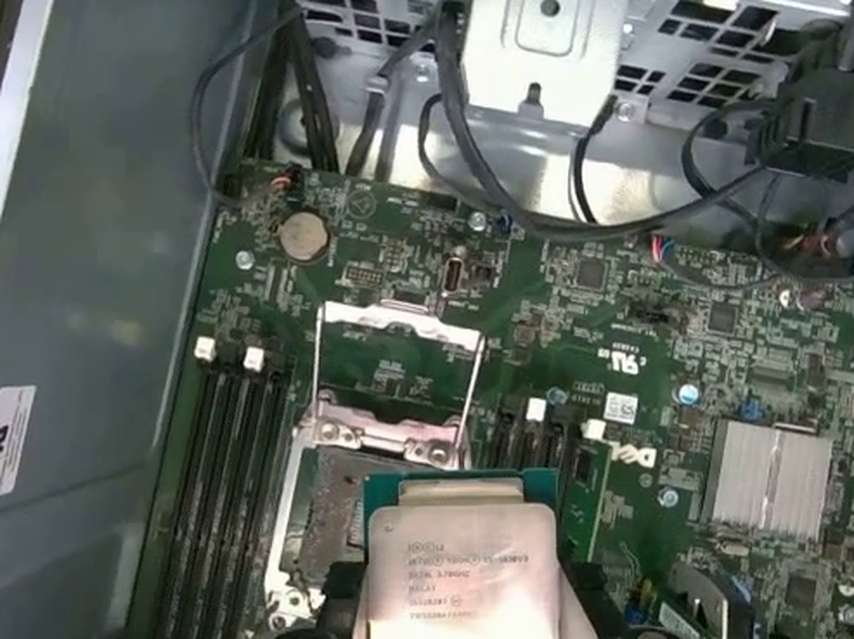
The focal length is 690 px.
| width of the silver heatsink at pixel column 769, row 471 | 4.6 cm. |
